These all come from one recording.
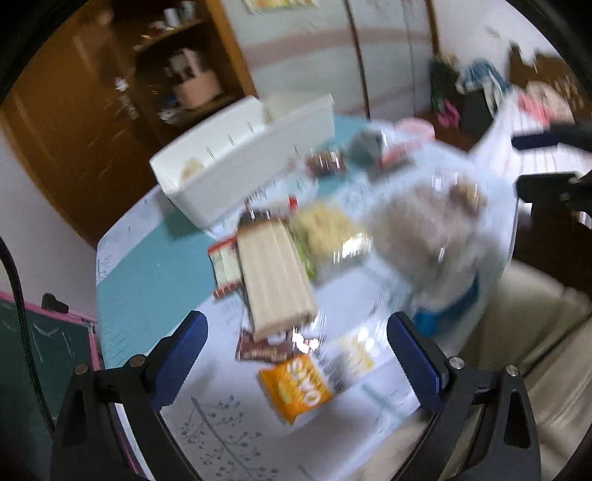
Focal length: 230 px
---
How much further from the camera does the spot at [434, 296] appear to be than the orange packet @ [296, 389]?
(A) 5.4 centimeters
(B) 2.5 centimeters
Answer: (B)
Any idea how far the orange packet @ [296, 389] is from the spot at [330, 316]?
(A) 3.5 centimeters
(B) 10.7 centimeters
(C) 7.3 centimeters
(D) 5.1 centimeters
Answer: (C)
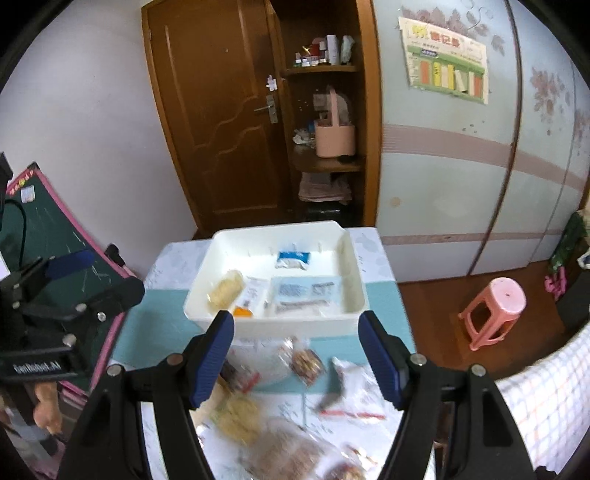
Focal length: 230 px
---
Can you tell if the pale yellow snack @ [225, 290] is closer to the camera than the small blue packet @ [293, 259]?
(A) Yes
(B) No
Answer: (A)
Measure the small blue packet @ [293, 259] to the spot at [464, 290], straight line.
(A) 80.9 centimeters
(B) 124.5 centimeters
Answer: (B)
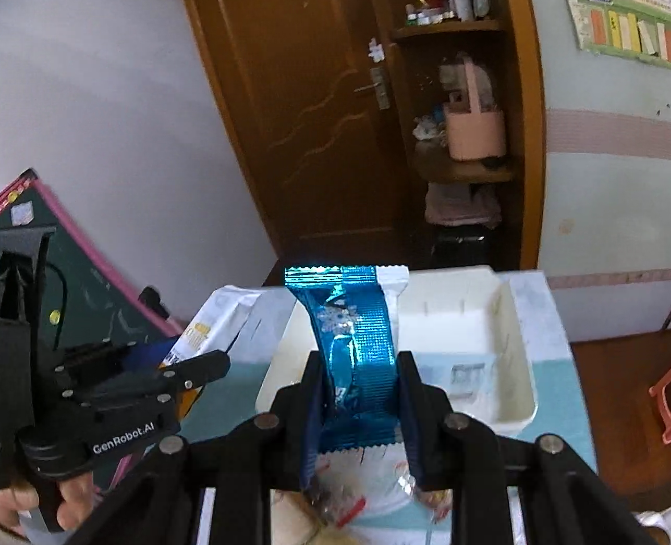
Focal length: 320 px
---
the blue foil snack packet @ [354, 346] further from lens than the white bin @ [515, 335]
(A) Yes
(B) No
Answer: (B)
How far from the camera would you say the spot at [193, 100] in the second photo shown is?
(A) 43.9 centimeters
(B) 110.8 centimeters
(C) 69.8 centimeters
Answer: (B)
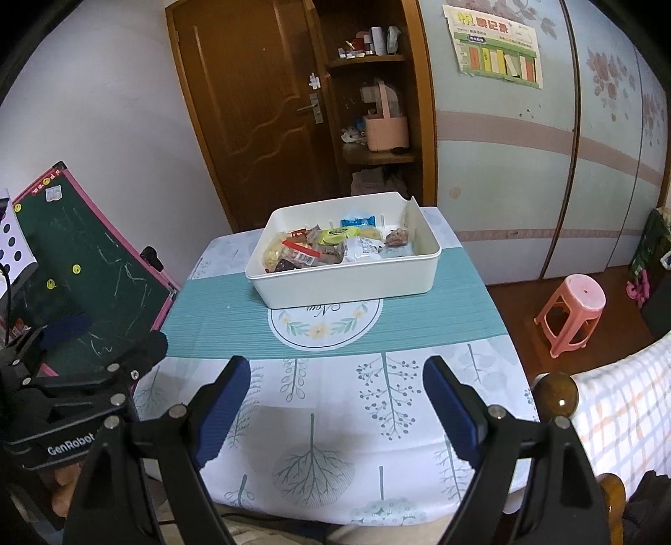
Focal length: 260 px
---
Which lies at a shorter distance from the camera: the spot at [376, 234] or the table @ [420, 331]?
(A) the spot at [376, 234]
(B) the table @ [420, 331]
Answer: (B)
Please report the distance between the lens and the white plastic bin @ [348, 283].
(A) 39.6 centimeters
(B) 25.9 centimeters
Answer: (A)
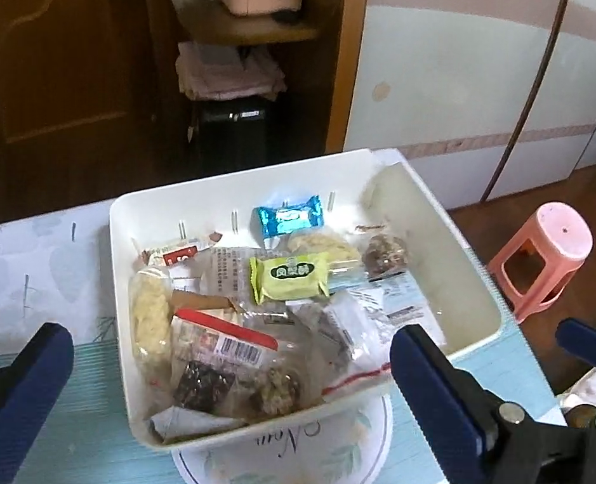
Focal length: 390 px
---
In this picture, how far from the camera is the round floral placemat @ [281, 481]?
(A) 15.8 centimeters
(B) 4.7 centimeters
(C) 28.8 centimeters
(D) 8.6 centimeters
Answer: (C)
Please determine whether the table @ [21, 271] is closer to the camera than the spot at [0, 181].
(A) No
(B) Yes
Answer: (B)
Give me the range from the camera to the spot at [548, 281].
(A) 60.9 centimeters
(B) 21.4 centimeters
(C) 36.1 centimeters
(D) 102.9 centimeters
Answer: (D)
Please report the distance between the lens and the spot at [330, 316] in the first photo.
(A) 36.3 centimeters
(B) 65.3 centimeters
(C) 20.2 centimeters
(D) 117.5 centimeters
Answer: (C)
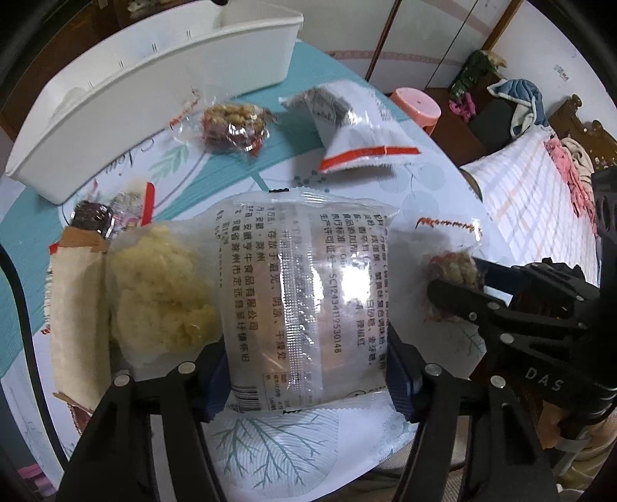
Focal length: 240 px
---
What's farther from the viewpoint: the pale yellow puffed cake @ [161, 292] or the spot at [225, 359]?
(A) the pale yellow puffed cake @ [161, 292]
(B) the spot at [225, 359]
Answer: (A)
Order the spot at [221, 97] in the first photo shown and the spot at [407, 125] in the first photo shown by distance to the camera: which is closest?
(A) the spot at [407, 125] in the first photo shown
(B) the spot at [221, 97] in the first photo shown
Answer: (B)
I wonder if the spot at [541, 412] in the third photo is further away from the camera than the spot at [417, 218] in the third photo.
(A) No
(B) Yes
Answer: (A)
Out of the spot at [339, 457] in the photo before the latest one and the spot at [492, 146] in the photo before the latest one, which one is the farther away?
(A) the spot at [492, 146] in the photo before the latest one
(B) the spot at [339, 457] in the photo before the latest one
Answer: (A)
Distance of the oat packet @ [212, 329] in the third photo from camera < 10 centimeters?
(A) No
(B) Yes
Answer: (A)
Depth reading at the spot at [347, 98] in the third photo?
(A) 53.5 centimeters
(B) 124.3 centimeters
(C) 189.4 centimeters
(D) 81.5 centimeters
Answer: (B)
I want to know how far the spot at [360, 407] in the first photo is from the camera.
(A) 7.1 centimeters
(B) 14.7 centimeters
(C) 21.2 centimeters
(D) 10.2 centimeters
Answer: (B)
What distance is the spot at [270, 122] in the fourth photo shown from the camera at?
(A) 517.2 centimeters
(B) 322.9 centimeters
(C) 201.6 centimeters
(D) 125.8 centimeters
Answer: (D)
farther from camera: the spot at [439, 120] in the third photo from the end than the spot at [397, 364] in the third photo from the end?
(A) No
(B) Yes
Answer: (B)
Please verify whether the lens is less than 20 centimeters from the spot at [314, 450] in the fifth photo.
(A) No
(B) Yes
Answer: (A)
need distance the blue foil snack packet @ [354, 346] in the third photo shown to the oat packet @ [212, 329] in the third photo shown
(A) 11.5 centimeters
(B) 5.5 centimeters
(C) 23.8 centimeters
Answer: (A)
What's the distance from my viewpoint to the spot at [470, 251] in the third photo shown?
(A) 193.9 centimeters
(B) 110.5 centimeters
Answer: (B)
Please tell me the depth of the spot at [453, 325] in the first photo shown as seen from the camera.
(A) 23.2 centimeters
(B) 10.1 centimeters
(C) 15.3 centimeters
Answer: (C)
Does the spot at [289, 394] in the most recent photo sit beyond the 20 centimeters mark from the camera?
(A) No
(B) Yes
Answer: (A)
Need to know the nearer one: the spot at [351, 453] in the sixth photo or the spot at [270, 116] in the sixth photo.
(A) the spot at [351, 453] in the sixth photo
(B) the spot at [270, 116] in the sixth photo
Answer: (A)
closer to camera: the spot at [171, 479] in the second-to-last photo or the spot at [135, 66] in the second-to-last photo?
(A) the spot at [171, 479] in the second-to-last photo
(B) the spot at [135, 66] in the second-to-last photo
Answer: (A)
